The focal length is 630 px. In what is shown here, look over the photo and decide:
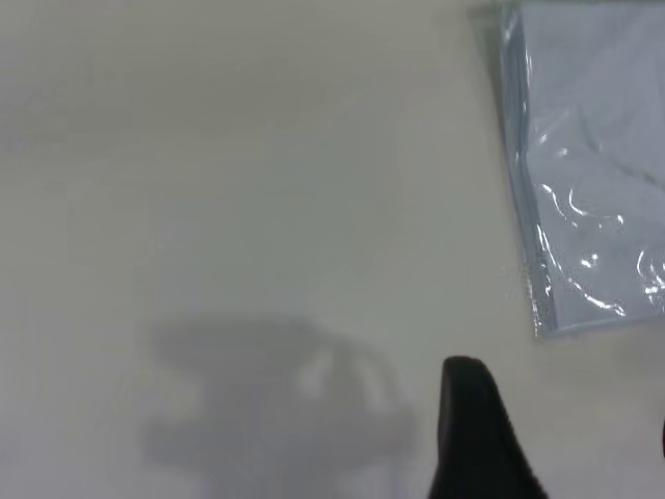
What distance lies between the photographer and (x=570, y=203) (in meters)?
0.43

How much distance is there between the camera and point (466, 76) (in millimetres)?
433

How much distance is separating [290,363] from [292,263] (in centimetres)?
6.2

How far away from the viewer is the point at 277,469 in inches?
15.10

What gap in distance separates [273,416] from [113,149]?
194mm

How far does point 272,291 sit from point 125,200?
0.11 meters

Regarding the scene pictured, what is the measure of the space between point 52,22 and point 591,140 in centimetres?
36.1

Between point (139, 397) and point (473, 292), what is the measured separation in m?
0.22

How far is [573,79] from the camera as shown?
439 millimetres

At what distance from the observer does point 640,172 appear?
1.424 feet

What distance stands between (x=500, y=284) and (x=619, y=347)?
88 millimetres

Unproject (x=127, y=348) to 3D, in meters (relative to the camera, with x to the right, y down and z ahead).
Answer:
(-0.127, 0.055, 0.384)

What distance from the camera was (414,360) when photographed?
1.318 ft

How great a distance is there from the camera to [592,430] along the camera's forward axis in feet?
1.34

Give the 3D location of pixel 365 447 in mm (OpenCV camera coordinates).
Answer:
(16, 117, 391)

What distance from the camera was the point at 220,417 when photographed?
38.4cm

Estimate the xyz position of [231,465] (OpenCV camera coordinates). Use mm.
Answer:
(-65, 124, 381)

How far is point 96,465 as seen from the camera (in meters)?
0.37
